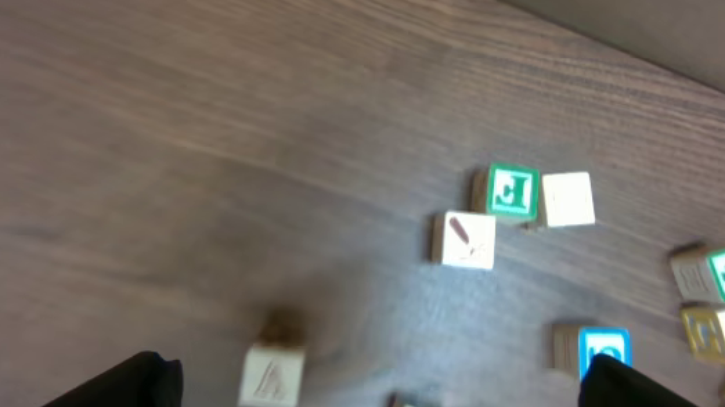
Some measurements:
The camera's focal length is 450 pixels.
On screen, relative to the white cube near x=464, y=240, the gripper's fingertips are lower.
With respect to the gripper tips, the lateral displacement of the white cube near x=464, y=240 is 57 millimeters to the right.
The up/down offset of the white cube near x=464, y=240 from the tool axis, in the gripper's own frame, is 51 millimeters down.
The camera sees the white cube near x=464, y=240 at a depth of 256 millimeters.
